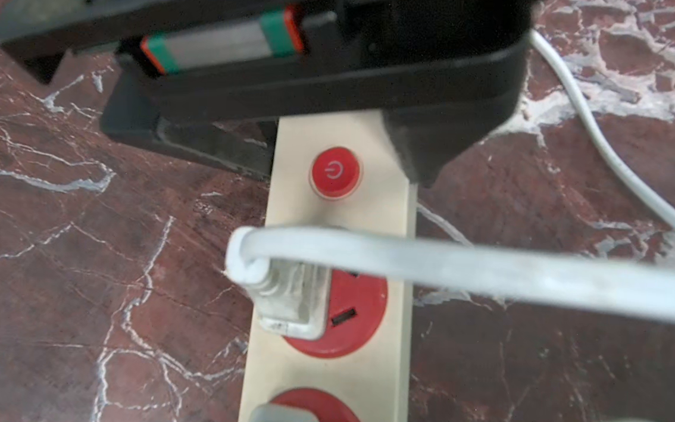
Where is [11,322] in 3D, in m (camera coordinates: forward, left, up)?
(0.134, 0.125, -0.040)

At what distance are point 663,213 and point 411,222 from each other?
0.388 feet

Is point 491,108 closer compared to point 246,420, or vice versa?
point 491,108

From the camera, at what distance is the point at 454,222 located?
17.0 cm

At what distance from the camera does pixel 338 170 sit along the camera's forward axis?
0.428 ft

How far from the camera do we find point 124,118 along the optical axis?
9.4 cm

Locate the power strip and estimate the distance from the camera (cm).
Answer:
(398, 350), 11.1 cm

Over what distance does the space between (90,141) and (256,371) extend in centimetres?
11.7

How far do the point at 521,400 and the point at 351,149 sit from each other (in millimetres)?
105

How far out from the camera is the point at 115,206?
15.2 centimetres

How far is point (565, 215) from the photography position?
17.7cm

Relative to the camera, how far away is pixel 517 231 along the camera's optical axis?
0.173 meters

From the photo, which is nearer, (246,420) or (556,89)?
(246,420)

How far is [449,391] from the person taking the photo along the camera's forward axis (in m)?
0.152

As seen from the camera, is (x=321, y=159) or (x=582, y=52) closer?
(x=321, y=159)

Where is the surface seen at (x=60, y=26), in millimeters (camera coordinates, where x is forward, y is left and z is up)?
(66, 50, 31)

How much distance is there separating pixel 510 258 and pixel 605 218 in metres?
0.138

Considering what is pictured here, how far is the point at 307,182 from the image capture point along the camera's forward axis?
0.436ft
